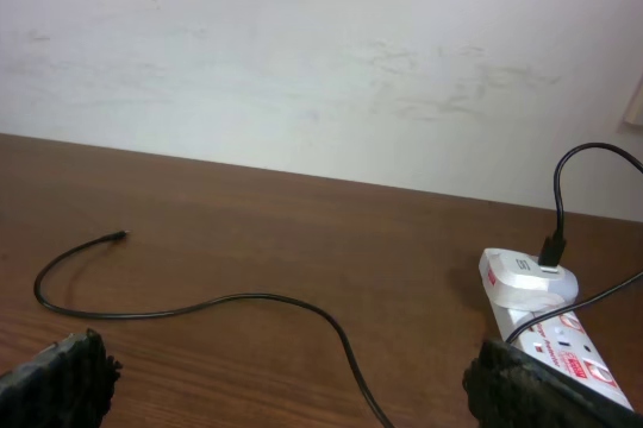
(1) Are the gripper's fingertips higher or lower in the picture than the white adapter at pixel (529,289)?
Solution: Lower.
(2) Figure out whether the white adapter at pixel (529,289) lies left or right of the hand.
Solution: Right.
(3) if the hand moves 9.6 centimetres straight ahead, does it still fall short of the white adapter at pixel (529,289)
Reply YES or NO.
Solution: YES.
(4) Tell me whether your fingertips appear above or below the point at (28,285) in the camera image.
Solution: Below.
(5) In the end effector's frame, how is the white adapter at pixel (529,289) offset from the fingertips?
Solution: 19.8 centimetres to the right, 12.3 centimetres down and 19.9 centimetres forward.
